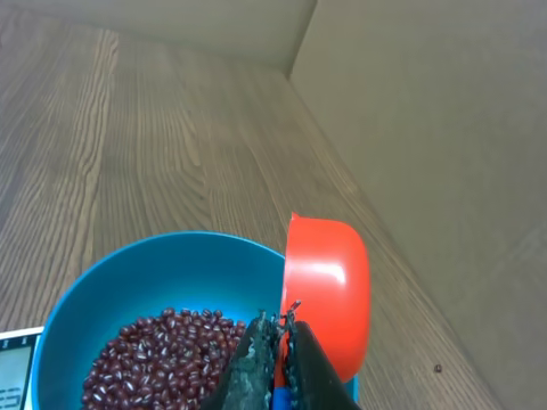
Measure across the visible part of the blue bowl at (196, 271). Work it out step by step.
Physical size ≈ 14.7 cm
Opposite edges: (35, 357), (268, 248)
Size in pixels = √((268 - 35)² + (357 - 248)²) = 257 px
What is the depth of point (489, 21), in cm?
40.9
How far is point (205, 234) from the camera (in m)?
0.262
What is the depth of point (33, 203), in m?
0.365
